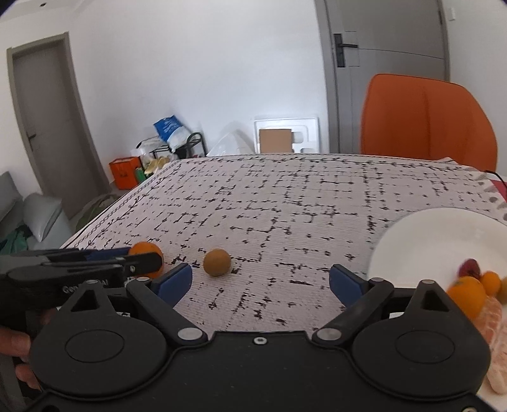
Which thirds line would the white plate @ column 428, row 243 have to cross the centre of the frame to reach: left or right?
Left
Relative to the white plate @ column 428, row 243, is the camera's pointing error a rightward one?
No
